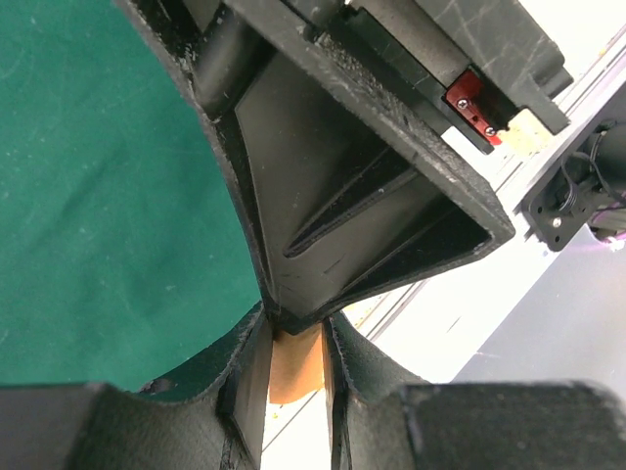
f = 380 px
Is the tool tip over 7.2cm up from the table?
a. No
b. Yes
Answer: b
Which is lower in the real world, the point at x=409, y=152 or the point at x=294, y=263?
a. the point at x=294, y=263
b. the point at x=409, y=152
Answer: a
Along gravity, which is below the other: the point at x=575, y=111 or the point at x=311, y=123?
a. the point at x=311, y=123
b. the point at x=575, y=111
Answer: b
